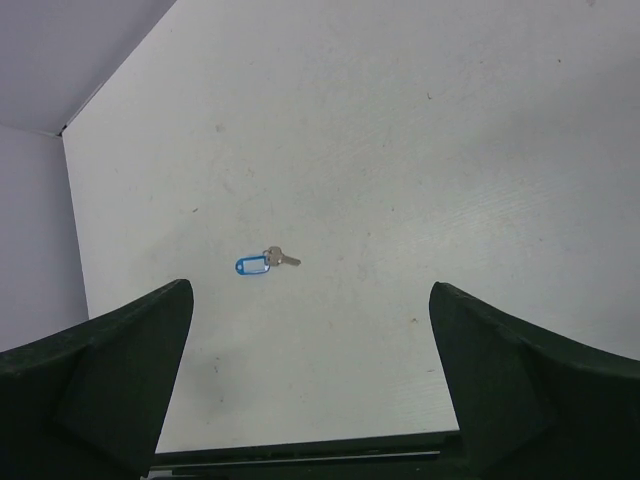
the spot at pixel column 603, row 406 camera distance:
6.1 centimeters
viewer distance to the spot at pixel column 129, row 213:
70.8 centimeters
camera depth of the spot at pixel column 184, row 95:
62.1 centimeters
